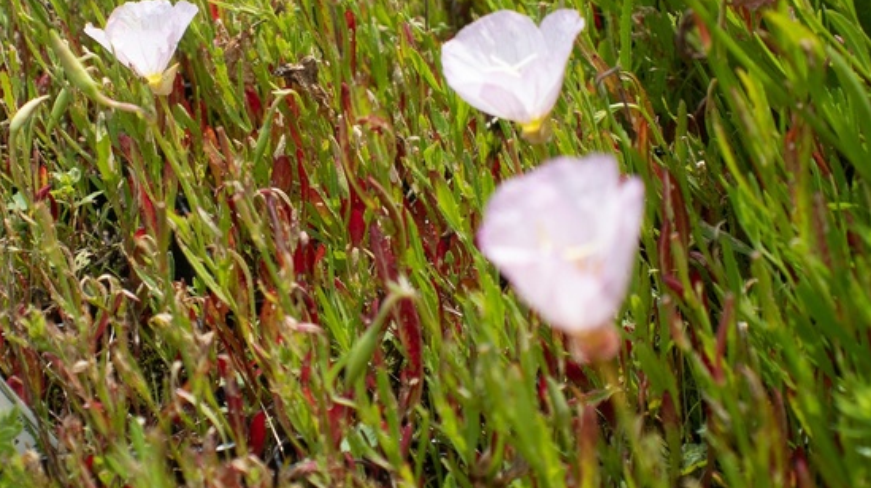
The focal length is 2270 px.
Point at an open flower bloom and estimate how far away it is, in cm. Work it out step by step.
Location: (568, 246)
Edge pixels: (551, 159), (592, 360)
Span in the image = √((592 - 551)² + (360 - 159)²) = 205 px
Physical span ≈ 5.0 cm
Depth = focal length × physical span / span in the image = 2270 × 5.0 / 205 = 55.4 cm
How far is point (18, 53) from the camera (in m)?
0.94
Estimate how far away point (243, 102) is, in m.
0.87
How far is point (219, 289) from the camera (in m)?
0.78
